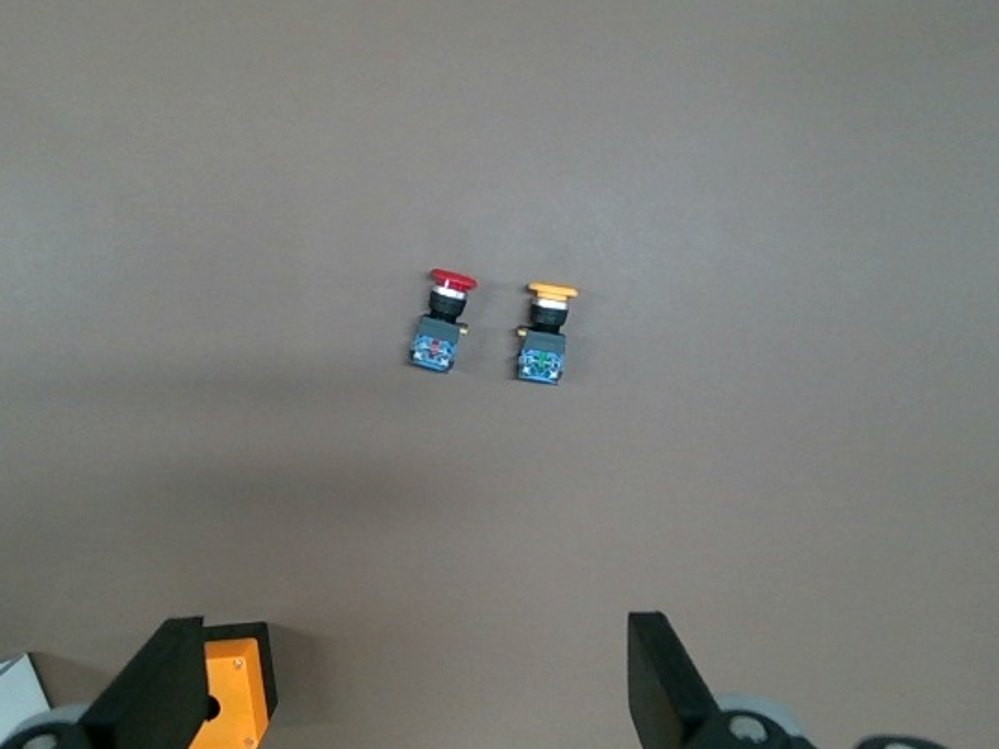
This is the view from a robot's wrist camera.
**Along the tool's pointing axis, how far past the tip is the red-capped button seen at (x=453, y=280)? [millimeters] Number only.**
406

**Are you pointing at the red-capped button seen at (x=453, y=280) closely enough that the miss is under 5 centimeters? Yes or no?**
No

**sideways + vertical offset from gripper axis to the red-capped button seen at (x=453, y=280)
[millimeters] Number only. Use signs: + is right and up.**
[6, 80]

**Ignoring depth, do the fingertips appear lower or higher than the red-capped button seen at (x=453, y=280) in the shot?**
Lower

